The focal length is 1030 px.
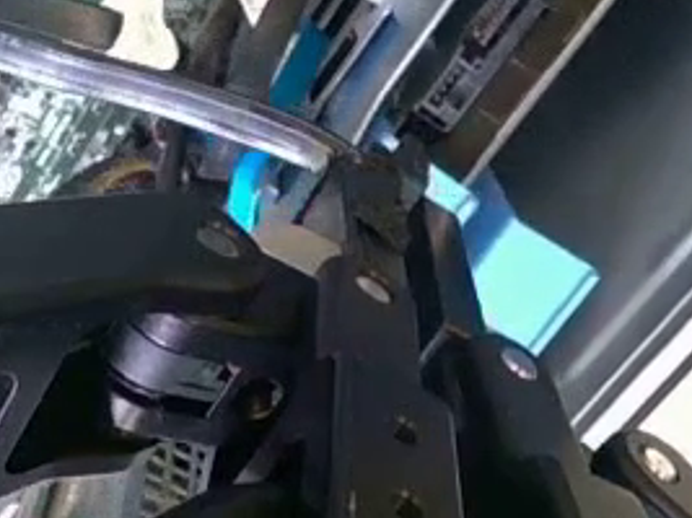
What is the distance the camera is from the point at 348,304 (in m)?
0.112

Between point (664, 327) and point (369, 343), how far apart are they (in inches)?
4.24

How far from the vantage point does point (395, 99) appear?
0.190m

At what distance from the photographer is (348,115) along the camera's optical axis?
20.4 centimetres

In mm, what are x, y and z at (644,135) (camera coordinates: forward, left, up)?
(239, -69, 29)

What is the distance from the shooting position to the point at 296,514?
0.085 metres

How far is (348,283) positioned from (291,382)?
0.014m

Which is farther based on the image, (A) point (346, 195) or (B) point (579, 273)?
(B) point (579, 273)

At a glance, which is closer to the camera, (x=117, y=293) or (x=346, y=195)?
(x=117, y=293)

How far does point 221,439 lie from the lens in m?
0.109

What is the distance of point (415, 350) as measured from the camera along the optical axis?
0.356ft

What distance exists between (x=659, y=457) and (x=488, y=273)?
0.081 meters

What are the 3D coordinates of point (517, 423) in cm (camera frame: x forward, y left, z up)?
(10.9, -1.8, -1.8)

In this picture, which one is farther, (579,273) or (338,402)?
(579,273)

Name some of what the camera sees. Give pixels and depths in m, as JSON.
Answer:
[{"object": "disk", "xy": [467, 34], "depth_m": 0.181}, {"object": "carrier", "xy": [366, 213], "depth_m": 0.135}]

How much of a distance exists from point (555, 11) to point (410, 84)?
0.029 metres

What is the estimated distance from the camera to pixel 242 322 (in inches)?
4.21

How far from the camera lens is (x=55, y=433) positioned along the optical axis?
3.97 inches
